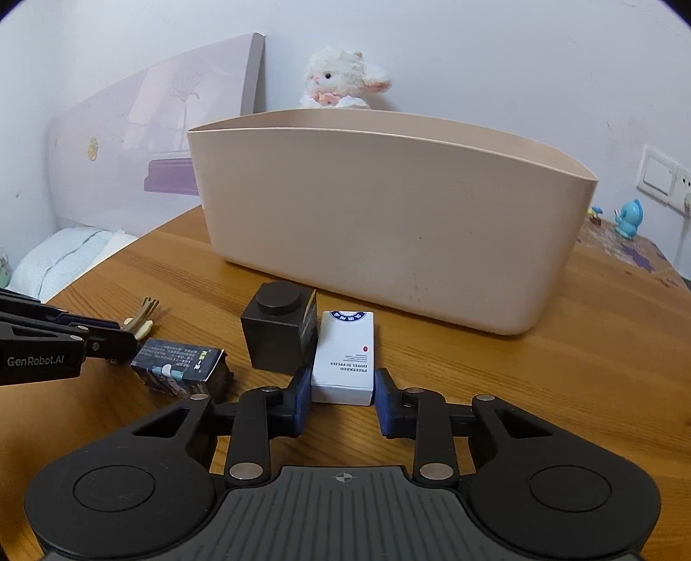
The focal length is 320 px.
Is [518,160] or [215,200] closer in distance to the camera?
[518,160]

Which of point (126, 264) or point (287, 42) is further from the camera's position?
point (287, 42)

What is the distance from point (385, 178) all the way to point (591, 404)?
0.622ft

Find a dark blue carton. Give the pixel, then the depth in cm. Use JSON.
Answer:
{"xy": [179, 360], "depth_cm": 15.2}

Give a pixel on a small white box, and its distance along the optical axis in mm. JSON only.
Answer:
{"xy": [346, 356], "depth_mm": 153}

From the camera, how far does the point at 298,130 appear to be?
0.16 meters

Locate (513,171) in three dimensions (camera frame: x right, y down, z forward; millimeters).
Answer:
(80, -63, 128)

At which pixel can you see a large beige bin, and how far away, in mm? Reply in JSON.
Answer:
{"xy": [380, 216], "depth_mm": 173}

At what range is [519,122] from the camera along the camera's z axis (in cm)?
44.9

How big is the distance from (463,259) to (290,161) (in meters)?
0.11

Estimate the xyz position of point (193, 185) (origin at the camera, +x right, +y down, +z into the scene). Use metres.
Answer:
(-0.372, -0.290, 0.693)

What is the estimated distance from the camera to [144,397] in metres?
0.16

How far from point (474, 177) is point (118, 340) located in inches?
8.46

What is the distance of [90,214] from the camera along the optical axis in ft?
3.26

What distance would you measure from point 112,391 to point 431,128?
1.219 feet

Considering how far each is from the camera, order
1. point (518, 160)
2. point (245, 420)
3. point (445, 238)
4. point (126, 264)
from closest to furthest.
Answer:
1. point (245, 420)
2. point (518, 160)
3. point (445, 238)
4. point (126, 264)

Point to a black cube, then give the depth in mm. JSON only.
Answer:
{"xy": [281, 330], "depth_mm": 157}

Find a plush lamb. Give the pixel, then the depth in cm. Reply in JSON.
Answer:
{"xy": [341, 80], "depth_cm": 44.2}

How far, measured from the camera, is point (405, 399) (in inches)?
4.11

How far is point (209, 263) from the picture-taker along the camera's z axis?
0.28 meters

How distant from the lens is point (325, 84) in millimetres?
449

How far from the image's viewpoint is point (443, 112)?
0.50 metres
